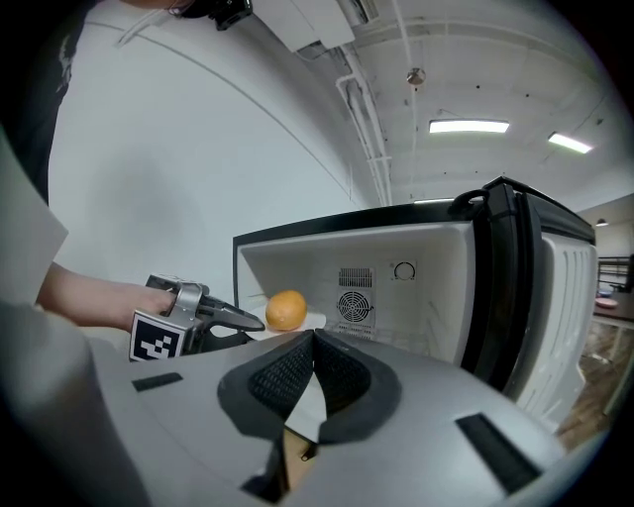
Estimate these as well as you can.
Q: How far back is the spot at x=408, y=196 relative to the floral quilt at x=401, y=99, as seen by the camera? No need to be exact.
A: I can't tell, because I don't see any floral quilt.
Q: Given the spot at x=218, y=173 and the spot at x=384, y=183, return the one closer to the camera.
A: The spot at x=218, y=173.
